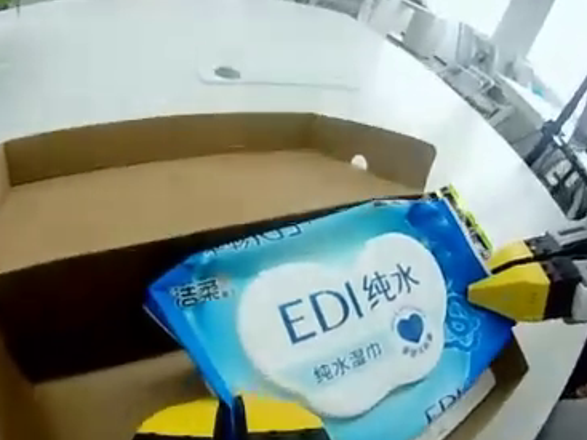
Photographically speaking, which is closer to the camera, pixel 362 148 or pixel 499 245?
pixel 362 148

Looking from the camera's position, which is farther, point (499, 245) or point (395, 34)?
point (395, 34)

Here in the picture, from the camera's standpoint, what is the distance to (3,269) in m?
0.106

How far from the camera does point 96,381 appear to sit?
16.2 cm

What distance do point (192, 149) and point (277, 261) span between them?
0.613 feet

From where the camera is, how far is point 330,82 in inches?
21.55

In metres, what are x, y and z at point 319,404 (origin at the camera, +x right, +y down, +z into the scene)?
(0.012, 0.070, 0.117)

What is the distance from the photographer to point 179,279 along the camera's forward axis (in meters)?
0.128

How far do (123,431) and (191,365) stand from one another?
6.1cm

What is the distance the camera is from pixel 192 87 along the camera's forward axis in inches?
16.12

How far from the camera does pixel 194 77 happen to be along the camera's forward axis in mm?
429

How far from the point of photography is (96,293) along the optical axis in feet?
0.475

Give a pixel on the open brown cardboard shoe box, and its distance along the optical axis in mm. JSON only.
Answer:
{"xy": [7, 394], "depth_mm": 99}

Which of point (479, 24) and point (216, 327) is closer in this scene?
point (216, 327)

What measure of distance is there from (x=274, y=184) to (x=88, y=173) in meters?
0.153

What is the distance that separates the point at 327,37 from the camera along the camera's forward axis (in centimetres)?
75.5

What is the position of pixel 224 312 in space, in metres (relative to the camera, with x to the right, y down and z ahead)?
(-0.026, 0.036, 0.125)

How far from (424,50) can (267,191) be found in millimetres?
5003
